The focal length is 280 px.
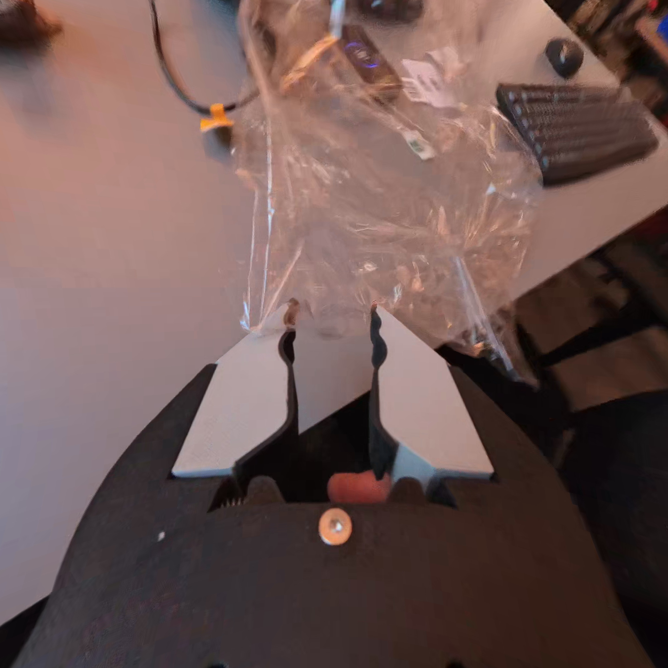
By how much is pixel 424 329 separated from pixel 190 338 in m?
0.17

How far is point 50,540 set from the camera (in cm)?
12.5

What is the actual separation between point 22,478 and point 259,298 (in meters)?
0.14

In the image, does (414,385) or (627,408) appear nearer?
(414,385)

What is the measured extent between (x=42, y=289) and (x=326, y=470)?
0.19m

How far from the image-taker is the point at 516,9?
612mm

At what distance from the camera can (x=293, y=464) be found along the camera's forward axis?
17.0 cm

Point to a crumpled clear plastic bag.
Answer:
[379, 202]

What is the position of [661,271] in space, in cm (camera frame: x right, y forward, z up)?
(58.9, 50.4, 11.3)

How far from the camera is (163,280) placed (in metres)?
0.18

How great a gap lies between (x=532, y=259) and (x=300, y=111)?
0.29 m

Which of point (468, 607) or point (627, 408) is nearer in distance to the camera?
point (468, 607)

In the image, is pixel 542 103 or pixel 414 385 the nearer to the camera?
pixel 414 385

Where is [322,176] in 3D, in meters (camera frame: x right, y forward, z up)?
(-0.010, 0.252, 0.141)

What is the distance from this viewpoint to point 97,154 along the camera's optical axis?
194mm

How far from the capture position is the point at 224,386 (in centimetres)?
8.4

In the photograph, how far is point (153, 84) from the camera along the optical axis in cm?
23.0

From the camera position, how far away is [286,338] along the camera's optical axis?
111mm
